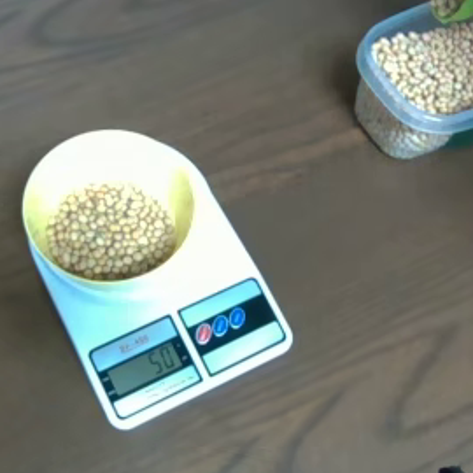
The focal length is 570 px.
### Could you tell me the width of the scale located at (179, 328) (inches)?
5.9 inches.

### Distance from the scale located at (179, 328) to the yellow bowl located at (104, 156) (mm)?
137 millimetres.

